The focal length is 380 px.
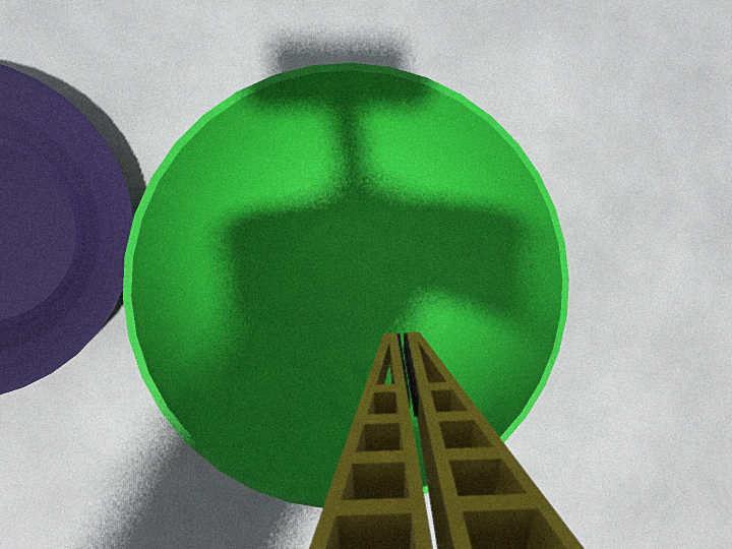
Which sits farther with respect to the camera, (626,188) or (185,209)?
(626,188)

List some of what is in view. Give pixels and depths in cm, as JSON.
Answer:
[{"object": "bowl", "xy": [337, 263], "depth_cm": 21.5}]

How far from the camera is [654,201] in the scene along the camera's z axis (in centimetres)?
23.9

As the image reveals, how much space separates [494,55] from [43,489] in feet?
1.160

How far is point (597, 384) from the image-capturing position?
0.777 feet

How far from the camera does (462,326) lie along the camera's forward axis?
0.206m

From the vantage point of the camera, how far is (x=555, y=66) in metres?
0.232

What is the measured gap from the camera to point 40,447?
204 millimetres

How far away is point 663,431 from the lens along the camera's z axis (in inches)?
9.52

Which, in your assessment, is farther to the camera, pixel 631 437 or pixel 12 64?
pixel 631 437

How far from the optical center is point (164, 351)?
156 mm

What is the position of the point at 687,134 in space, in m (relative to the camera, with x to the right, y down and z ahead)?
(0.205, -0.089, 0.241)

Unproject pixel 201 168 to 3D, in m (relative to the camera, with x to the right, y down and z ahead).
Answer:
(-0.070, -0.045, 0.162)

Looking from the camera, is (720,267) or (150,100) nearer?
(150,100)

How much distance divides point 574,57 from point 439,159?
127 millimetres

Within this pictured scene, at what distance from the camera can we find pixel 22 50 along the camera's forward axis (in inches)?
7.93

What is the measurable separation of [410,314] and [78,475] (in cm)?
20.2

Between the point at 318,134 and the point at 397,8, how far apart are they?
0.104 metres
